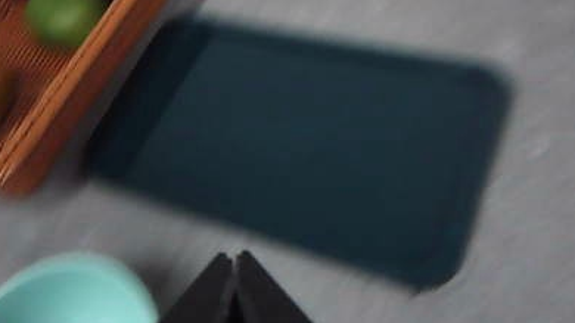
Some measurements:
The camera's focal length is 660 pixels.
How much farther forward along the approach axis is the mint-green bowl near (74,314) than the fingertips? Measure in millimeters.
225 mm
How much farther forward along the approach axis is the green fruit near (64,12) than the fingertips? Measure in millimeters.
394 mm
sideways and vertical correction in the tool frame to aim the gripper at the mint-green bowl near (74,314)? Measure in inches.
left by 3.7 in; down by 7.3 in
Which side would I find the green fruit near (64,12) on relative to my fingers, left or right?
left
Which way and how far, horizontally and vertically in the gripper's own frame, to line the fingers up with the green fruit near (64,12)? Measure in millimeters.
left by 127 mm; down by 38 mm
